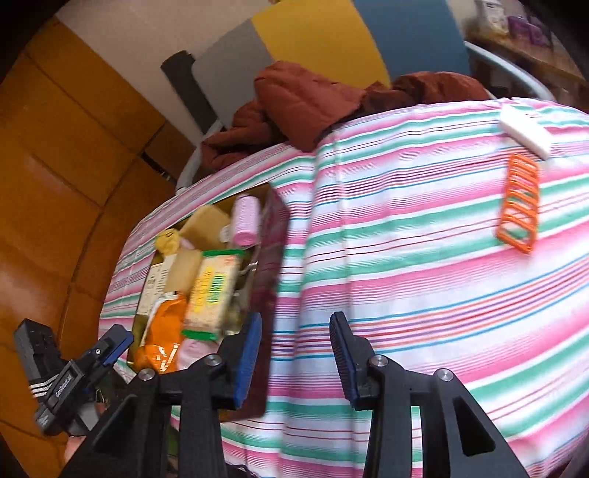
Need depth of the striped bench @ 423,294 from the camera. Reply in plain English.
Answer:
The distance from the camera to the striped bench @ 423,294 is 17.1 cm.
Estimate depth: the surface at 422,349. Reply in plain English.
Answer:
From where the picture was taken, the surface at 422,349 is about 15.0 cm away.
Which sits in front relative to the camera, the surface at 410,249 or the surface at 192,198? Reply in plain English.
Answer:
In this photo, of the surface at 410,249 and the surface at 192,198, the one closer to the camera is the surface at 410,249.
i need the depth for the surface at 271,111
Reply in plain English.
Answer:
The z-distance from the camera to the surface at 271,111 is 35.1 cm.
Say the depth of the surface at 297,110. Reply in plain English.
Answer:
In this image, the depth of the surface at 297,110 is roughly 32.4 cm.
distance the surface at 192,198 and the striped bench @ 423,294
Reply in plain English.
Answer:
Straight-line distance, the surface at 192,198 to the striped bench @ 423,294: 52.4 cm.
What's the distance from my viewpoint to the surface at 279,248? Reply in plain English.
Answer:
The photo places the surface at 279,248 at a depth of 25.2 cm.
